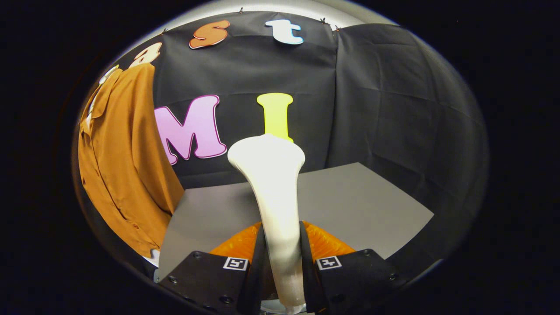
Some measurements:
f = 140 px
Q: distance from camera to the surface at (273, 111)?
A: About 63.0 cm from the camera.
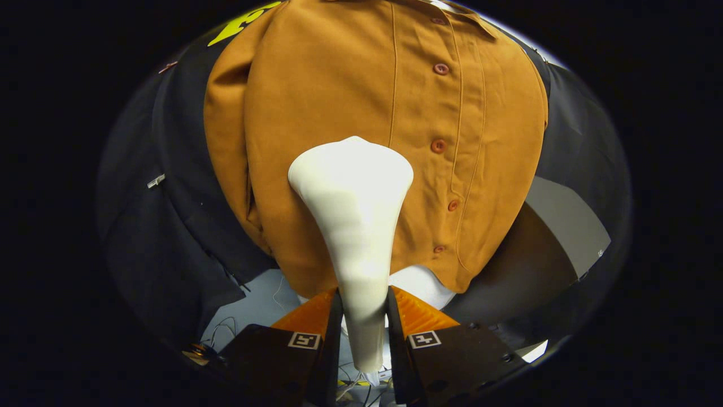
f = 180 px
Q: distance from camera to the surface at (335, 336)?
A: About 7.6 cm from the camera.
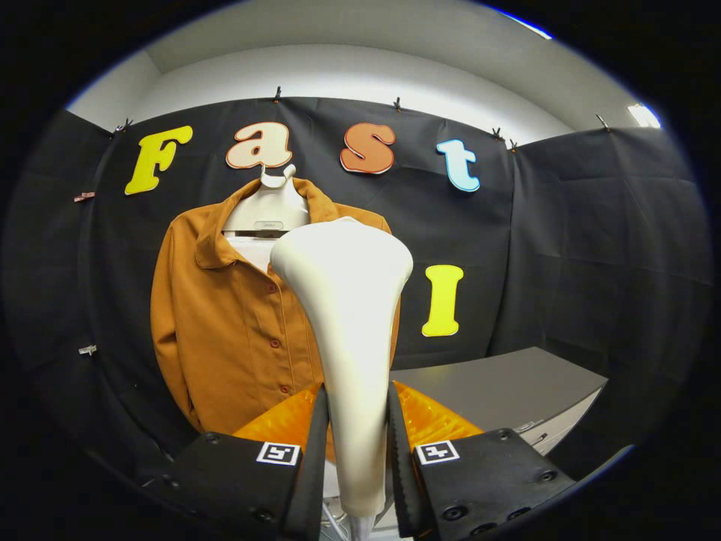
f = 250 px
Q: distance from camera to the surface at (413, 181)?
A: About 85.3 cm from the camera.
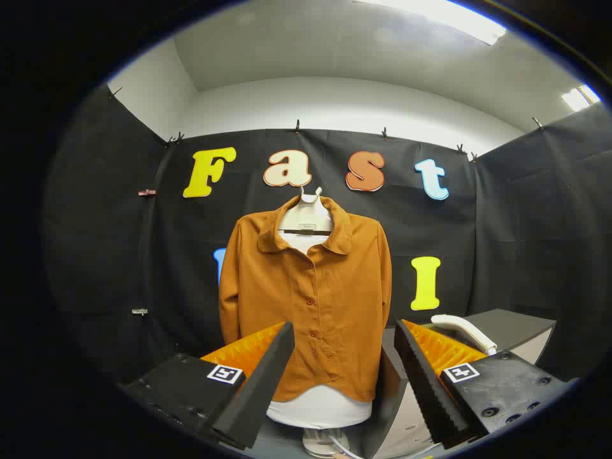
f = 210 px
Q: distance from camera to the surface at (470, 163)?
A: About 97.1 cm from the camera.
